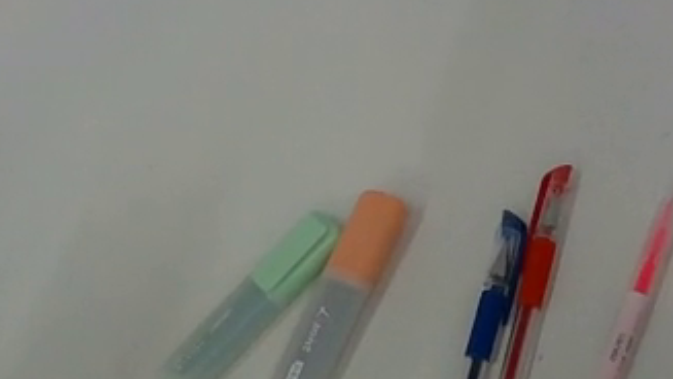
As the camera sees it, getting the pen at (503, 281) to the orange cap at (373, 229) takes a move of 54 millimeters to the left, 23 millimeters up and 15 millimeters forward.
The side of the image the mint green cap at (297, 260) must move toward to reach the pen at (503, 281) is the right.
